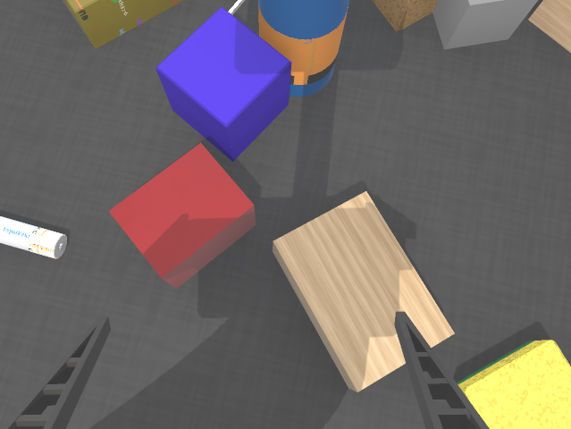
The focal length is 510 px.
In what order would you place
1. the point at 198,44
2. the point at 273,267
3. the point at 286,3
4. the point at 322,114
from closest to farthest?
the point at 286,3 → the point at 198,44 → the point at 273,267 → the point at 322,114

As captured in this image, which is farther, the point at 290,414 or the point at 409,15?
the point at 409,15

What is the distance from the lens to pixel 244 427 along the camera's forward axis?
0.27 metres

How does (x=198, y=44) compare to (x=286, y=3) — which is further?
(x=198, y=44)

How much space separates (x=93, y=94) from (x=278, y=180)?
0.13 m

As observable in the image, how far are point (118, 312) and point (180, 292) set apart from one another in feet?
0.12

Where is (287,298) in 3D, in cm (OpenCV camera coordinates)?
(0.1, 4.8, 28.9)

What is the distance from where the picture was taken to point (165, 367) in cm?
27.7

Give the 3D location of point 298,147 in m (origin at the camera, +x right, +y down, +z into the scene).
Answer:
(0.008, -0.041, 0.313)

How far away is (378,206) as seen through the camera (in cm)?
30.5

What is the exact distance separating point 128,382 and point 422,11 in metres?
0.29

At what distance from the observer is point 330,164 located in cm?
31.0

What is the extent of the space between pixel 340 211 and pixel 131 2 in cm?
18.1

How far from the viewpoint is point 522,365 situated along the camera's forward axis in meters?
0.26

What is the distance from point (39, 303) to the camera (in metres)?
0.28

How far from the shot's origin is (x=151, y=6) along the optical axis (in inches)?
12.71

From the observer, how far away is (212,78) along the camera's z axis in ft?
0.87

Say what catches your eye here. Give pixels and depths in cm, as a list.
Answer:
- bottle (305, 38): 26.2 cm
- battery (31, 238): 27.9 cm
- block (357, 289): 26.2 cm
